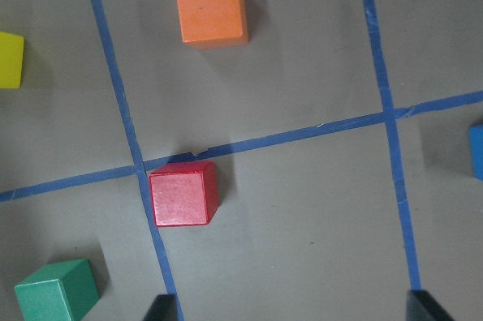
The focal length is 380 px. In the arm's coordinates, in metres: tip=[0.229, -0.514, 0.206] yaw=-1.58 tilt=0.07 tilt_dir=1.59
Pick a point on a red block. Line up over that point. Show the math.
Red block: pixel (184, 190)
Where the gripper would land: (288, 199)
Gap right in the image ≈ -0.087 m
Gap up in the image ≈ 0.019 m
Image right, in the arm's axes = (cos(yaw), sin(yaw)) = (cos(-1.58), sin(-1.58)) = (-0.009, -1.000)
Image up, in the arm's axes = (-sin(yaw), cos(yaw)) = (1.000, -0.009)
Move = gap right × image right + gap up × image up = -0.087 × (-0.009, -1.000) + 0.019 × (1.000, -0.009) = (0.020, 0.087) m
Target = tip + move = (0.229, -0.514) + (0.020, 0.087) = (0.249, -0.427) m
Length of the move = √(0.020² + 0.087²) = 0.089 m
Lined up already (within 0.02 m)? 0.089 ≥ 0.02, so no
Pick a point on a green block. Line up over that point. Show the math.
Green block: pixel (57, 294)
Where the gripper would land: (288, 199)
Gap right in the image ≈ -0.213 m
Gap up in the image ≈ -0.077 m
Image right, in the arm's axes = (cos(yaw), sin(yaw)) = (cos(-1.58), sin(-1.58)) = (-0.009, -1.000)
Image up, in the arm's axes = (-sin(yaw), cos(yaw)) = (1.000, -0.009)
Move = gap right × image right + gap up × image up = -0.213 × (-0.009, -1.000) + (-0.077) × (1.000, -0.009) = (-0.075, 0.214) m
Target = tip + move = (0.229, -0.514) + (-0.075, 0.214) = (0.154, -0.300) m
Length of the move = √((-0.075)² + 0.214²) = 0.227 m
Lined up already (within 0.02 m)? 0.227 ≥ 0.02, so no
